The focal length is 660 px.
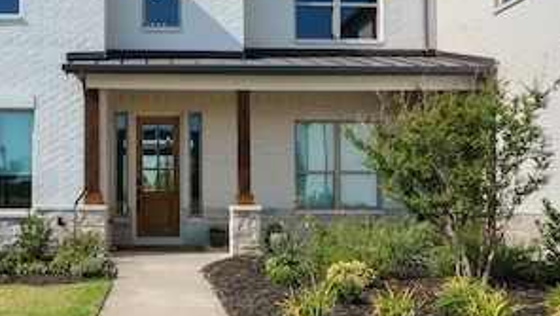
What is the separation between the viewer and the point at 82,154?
471 inches

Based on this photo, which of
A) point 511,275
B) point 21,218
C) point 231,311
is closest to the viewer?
point 231,311

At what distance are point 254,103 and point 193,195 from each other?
7.58 ft

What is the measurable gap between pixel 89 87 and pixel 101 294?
4750 millimetres

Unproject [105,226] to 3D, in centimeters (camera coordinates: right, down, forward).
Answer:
(-315, 122, 1159)

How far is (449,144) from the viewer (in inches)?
327

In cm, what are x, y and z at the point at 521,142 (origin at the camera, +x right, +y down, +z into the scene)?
(277, -18, 830)

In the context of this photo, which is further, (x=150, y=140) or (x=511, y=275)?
(x=150, y=140)

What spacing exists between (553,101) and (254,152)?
18.1 ft

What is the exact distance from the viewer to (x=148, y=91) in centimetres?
1352

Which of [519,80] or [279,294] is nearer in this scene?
[279,294]

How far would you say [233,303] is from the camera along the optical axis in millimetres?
7720

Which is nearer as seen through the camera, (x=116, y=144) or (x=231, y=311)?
(x=231, y=311)

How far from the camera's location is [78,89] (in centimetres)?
1204

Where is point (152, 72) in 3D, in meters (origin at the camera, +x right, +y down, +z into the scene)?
(-2.27, -1.51, 11.54)

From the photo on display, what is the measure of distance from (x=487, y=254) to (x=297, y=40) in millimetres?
7552

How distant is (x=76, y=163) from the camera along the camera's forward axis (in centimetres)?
1195

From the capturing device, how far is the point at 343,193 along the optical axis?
1437 centimetres

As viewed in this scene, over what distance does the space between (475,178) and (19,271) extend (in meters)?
6.41

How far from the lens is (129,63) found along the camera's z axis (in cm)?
1141

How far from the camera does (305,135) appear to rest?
1432 cm

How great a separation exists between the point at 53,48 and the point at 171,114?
2.79 m

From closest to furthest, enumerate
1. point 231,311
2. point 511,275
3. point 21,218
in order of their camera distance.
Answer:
point 231,311, point 511,275, point 21,218
